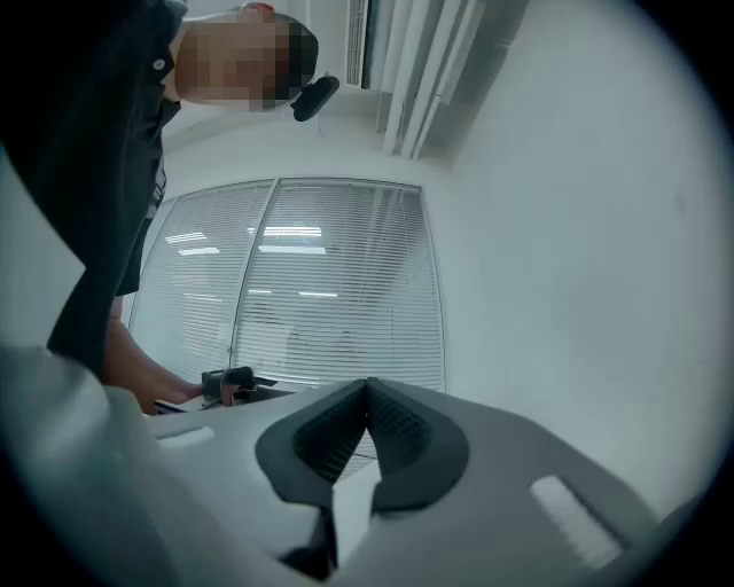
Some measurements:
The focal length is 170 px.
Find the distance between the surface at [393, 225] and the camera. Around 1.013 m
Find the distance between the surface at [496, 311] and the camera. Around 0.763 m
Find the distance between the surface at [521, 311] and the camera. Around 0.605 m
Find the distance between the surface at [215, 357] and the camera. Around 0.653 m
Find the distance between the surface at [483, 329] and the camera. Around 0.767 m
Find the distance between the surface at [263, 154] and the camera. Around 1.137 m
